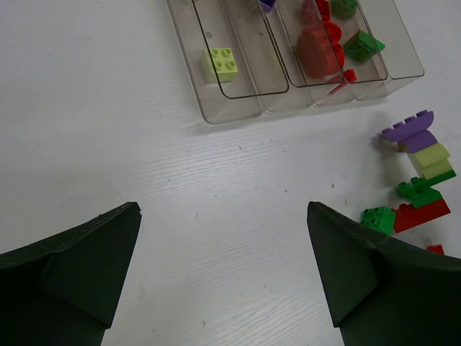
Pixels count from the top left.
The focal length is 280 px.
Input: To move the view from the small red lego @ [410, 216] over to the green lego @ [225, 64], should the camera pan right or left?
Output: left
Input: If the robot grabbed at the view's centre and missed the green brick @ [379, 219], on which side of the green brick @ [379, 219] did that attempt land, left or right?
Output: left
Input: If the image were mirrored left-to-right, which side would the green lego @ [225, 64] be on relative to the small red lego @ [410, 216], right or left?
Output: right
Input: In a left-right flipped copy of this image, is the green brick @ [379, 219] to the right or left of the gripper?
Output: left
